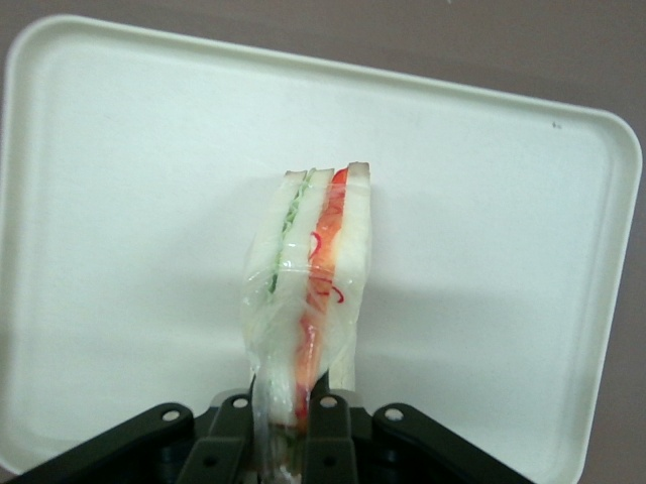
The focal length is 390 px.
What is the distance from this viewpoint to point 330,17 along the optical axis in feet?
0.778

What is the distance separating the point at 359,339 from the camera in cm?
25.2

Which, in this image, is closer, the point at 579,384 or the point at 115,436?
the point at 115,436

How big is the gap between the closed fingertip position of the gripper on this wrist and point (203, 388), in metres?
0.111

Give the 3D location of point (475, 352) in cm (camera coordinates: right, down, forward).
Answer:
(10.0, 7.0, 26.0)

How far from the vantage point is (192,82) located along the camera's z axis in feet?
0.756

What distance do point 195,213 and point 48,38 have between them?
12.5cm

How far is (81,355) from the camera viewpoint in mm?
237

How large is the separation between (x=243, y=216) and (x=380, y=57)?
5.09 inches

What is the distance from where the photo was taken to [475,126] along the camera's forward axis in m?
0.248

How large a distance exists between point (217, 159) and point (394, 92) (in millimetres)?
116

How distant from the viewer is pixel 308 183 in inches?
7.40

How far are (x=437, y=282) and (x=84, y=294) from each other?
219mm

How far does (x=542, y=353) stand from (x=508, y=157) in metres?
0.134

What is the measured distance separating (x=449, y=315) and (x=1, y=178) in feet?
0.922

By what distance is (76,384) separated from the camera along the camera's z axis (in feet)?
0.780

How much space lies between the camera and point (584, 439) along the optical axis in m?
0.269

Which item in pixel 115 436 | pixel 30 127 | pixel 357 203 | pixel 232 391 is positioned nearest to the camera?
pixel 115 436

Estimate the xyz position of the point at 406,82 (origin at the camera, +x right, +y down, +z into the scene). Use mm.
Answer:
(49, -101, 238)

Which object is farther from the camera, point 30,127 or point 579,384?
point 579,384

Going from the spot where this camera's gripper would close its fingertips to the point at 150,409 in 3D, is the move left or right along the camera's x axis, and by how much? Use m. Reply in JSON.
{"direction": "left", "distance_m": 0.038}

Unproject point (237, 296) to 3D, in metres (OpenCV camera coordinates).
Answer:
(-0.055, 0.031, 0.243)

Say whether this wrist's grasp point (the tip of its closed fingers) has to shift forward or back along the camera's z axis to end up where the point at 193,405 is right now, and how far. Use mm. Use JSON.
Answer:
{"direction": "forward", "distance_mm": 82}

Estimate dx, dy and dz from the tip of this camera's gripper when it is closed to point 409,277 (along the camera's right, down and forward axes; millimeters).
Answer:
(66, -33, 88)

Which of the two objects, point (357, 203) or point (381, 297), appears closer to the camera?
point (357, 203)

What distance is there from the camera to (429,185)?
0.815 ft

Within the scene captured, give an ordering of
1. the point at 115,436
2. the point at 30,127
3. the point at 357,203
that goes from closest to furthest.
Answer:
the point at 115,436 → the point at 357,203 → the point at 30,127
